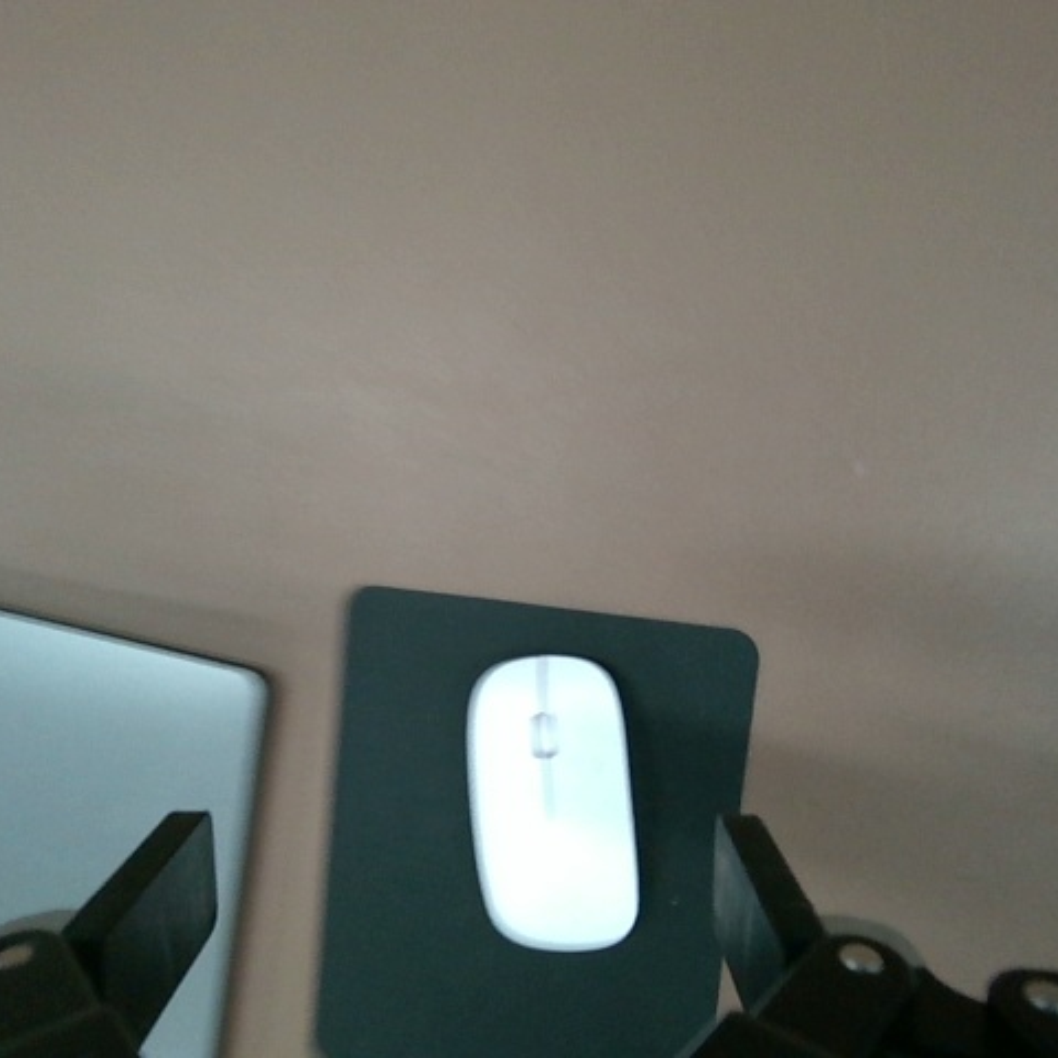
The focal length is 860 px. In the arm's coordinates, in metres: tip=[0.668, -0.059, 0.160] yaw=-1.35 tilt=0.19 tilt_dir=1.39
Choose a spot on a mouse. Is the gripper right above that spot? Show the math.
Mouse: pixel (549, 801)
Where the gripper would land: (562, 706)
Error right in the image ≈ -0.005 m
Error up in the image ≈ -0.034 m
Image right, in the arm's axes = (cos(yaw), sin(yaw)) = (cos(-1.35), sin(-1.35)) = (0.219, -0.976)
Image up, in the arm's axes = (-sin(yaw), cos(yaw)) = (0.976, 0.219)
Move = error right * image right + error up * image up = -0.005 * (0.219, -0.976) + (-0.034) * (0.976, 0.219) = (-0.034, -0.003) m
New position = tip + move = (0.668, -0.059) + (-0.034, -0.003) = (0.634, -0.062) m
Distance to move = sqrt((-0.034)^2 + (-0.003)^2) = 0.034 m
Lined up (within 0.02 m)? 0.034 >= 0.02, so no
